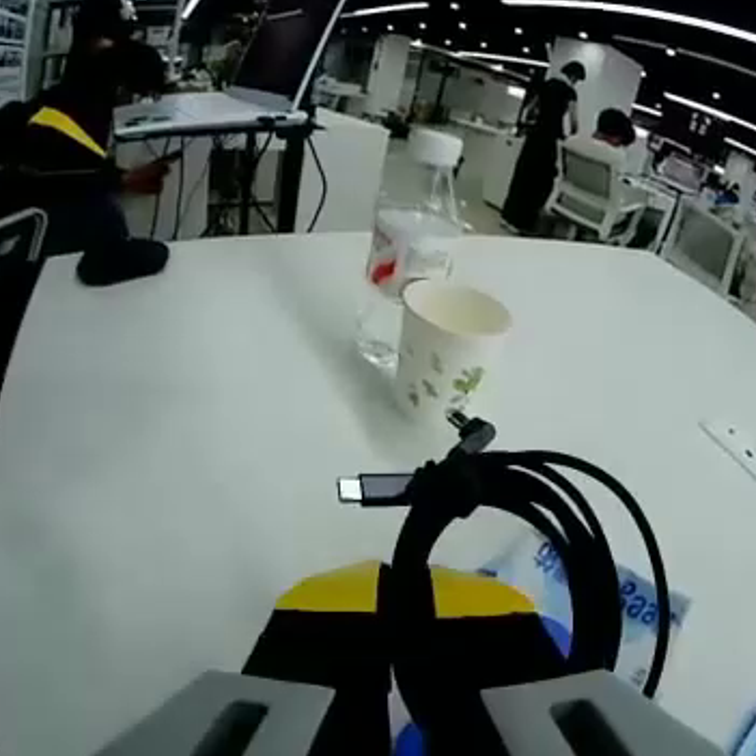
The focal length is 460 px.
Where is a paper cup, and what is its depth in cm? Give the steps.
Location: (446, 388)
Endpoints: (446, 412), (458, 286)
Size in pixels = √((458 - 446)² + (412 - 286)²) = 127 px
Real size ≈ 8.6 cm
Distance = focal length · real size / size in pixels = 460 · 8.6 / 127 = 31.1 cm
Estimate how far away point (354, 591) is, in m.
0.092
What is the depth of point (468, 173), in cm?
450.1
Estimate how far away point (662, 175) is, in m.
2.946
